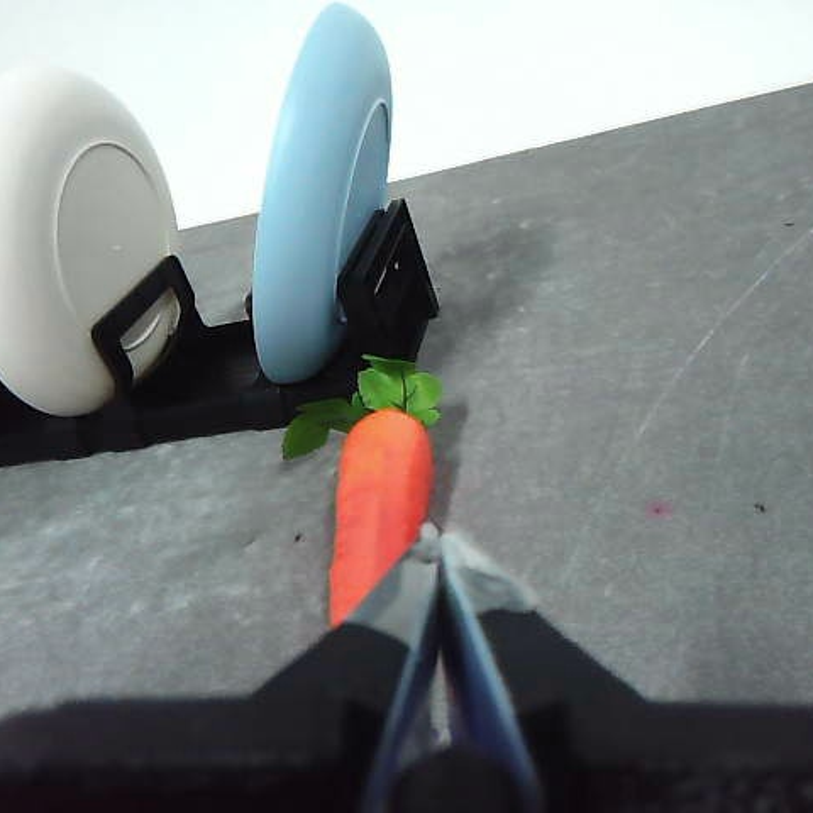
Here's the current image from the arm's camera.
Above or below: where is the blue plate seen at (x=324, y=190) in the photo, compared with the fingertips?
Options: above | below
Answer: above
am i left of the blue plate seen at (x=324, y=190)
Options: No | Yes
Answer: No
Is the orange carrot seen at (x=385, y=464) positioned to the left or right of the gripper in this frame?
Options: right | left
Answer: left
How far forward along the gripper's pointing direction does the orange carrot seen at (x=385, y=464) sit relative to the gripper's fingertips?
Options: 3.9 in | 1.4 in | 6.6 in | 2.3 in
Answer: 6.6 in
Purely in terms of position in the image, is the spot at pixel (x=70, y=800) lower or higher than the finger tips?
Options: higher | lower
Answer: lower
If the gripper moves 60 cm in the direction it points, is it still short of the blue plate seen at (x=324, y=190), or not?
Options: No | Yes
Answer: No
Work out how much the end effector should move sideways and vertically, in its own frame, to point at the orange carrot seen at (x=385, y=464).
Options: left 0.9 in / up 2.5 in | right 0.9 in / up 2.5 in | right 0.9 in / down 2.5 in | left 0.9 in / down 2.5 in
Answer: left 0.9 in / down 2.5 in
